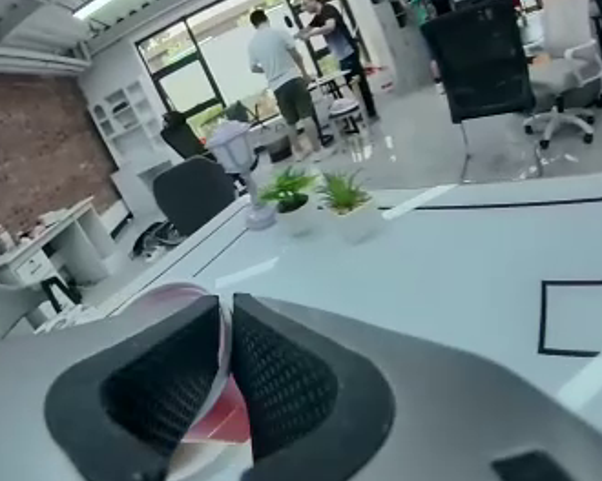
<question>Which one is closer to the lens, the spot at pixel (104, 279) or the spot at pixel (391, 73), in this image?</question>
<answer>The spot at pixel (104, 279).</answer>
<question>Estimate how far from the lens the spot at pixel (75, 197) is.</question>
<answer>267 centimetres.</answer>
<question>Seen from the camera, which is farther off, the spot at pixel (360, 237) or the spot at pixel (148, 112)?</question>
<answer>The spot at pixel (148, 112).</answer>
